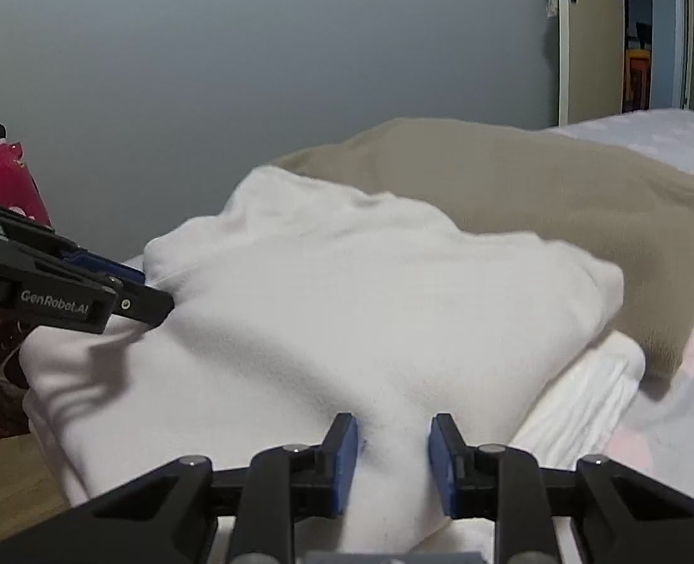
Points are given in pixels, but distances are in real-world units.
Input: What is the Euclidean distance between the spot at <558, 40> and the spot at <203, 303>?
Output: 2170 mm
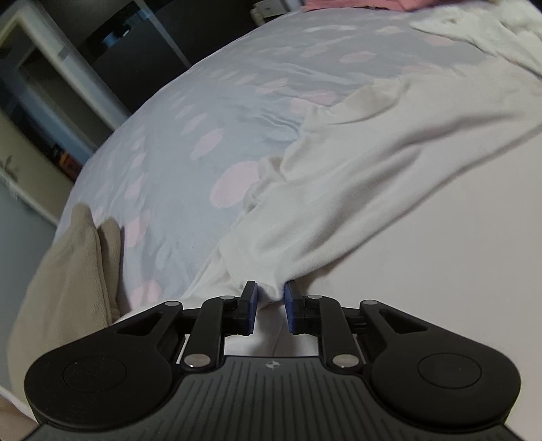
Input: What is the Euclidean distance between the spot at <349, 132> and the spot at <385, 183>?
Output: 88 mm
